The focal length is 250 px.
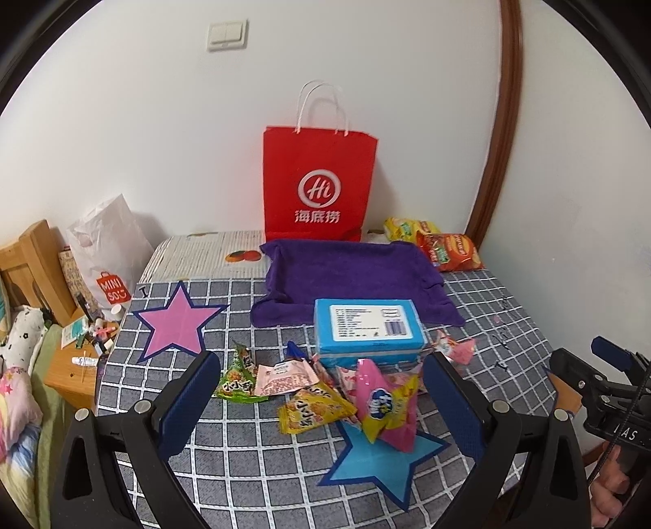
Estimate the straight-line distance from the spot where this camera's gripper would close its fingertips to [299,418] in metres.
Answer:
0.159

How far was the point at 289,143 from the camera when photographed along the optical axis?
410mm

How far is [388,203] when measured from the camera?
672 millimetres

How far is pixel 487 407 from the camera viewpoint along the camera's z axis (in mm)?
63

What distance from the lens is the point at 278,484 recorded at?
210mm

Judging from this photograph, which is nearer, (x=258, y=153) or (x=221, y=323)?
(x=221, y=323)

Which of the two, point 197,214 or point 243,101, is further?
point 197,214

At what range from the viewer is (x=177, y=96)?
37.6 centimetres

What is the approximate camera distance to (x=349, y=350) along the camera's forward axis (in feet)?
1.068

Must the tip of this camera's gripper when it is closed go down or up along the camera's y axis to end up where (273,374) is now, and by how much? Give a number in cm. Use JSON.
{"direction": "down", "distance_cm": 8.0}

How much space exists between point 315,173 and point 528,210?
0.635 metres

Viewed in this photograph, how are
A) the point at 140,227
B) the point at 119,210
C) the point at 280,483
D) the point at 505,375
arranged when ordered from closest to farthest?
the point at 280,483
the point at 505,375
the point at 119,210
the point at 140,227

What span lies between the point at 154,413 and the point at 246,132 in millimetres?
583

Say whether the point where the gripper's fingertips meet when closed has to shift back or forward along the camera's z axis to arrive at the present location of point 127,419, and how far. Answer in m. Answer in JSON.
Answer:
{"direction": "back", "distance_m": 0.077}

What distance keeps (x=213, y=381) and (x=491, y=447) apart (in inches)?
4.16

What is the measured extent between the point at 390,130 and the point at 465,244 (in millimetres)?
355

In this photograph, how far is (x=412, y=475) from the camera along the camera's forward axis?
224 mm

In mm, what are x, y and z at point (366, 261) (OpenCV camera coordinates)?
(102, -49, 558)

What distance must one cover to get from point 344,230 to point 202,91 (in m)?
0.475

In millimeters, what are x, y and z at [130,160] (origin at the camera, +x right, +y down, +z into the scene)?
(-477, -307, 434)

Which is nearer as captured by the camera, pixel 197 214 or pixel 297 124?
pixel 297 124

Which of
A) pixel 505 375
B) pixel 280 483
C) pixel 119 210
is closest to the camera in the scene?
pixel 280 483

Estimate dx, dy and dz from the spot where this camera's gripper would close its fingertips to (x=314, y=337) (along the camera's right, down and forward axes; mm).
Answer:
(-10, 52, 259)

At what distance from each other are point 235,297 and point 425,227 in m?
0.520

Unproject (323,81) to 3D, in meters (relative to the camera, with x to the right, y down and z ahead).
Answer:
(0.006, -0.456, 0.433)

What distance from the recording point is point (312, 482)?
21.6 cm

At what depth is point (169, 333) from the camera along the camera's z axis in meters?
0.359
